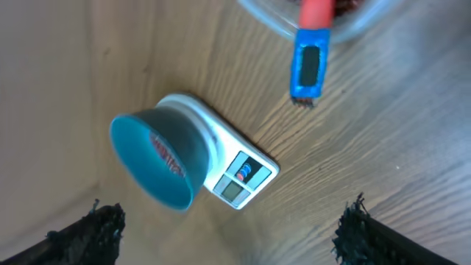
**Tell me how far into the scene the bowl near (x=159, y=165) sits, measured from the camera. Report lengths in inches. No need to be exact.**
That's 17in.

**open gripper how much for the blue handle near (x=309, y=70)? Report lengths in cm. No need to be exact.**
About 2cm, judging by the image.

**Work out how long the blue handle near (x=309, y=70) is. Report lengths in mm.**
Roughly 45mm.

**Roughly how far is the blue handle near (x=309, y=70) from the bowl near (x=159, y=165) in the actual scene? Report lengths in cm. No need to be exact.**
Estimated: 34cm.

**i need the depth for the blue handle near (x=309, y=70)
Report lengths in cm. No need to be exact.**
I'd say 16cm.

